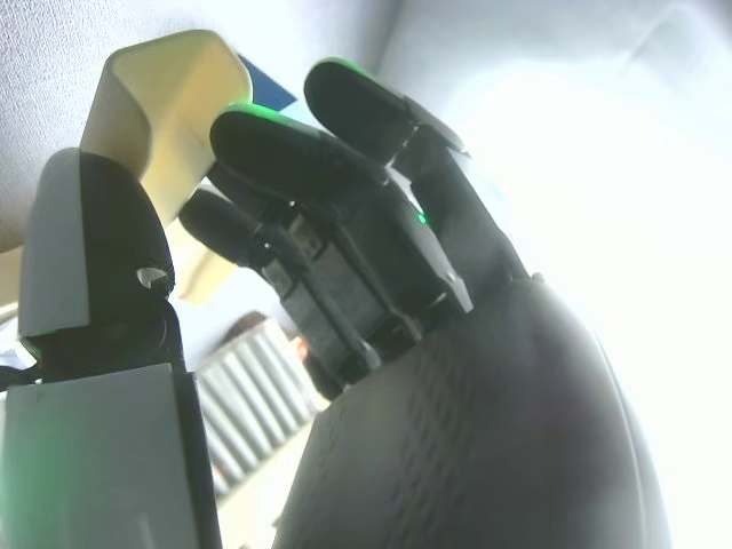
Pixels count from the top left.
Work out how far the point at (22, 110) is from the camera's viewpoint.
4.5 in

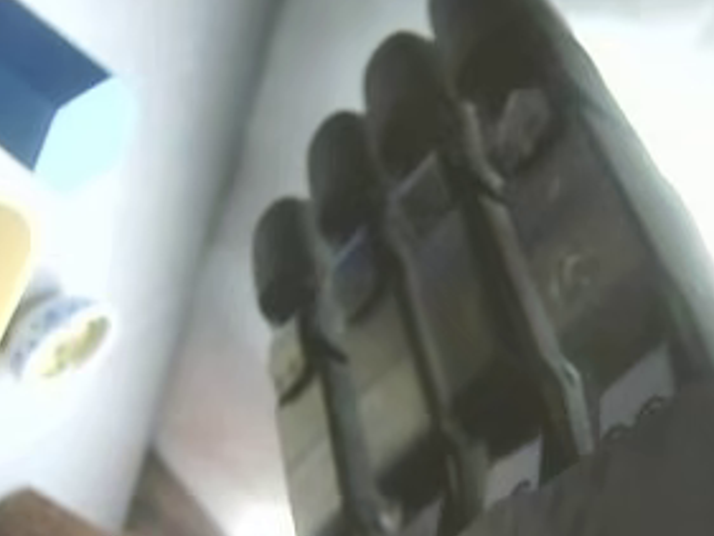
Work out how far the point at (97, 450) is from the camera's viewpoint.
18.3 in

